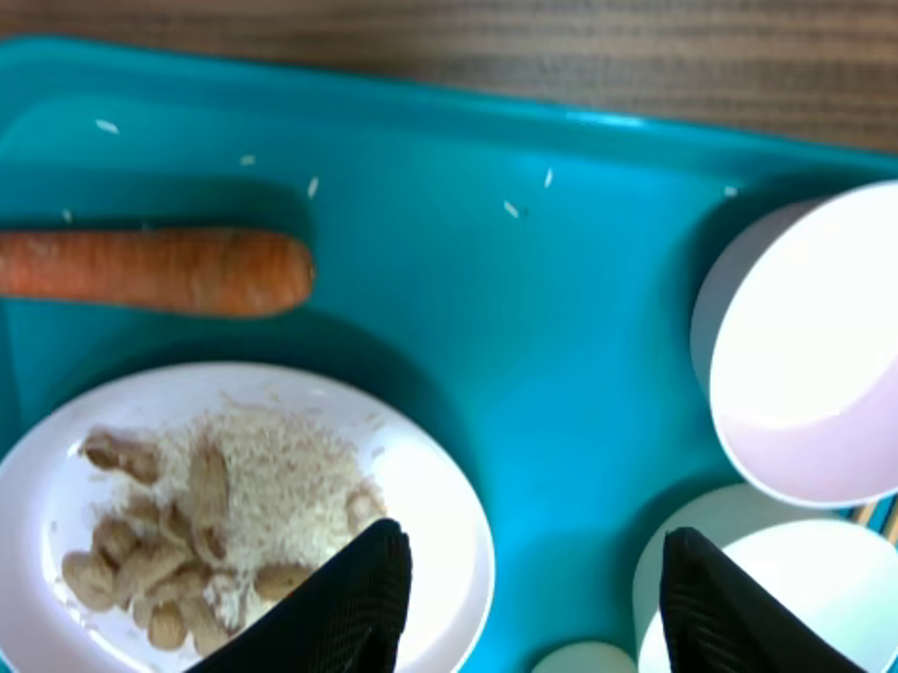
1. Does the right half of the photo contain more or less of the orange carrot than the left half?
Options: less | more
less
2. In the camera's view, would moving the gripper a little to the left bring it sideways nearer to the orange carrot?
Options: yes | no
yes
